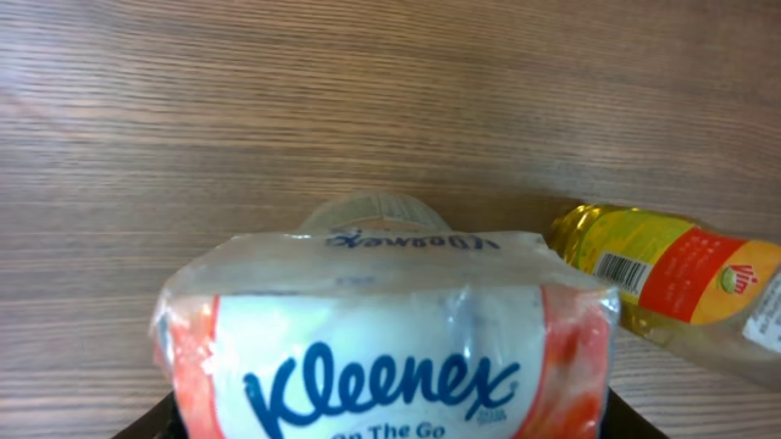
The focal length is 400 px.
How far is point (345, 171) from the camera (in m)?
0.220
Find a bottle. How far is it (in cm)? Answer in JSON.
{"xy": [696, 276], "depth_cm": 16.5}
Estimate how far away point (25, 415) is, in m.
0.207
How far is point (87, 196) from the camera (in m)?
0.197
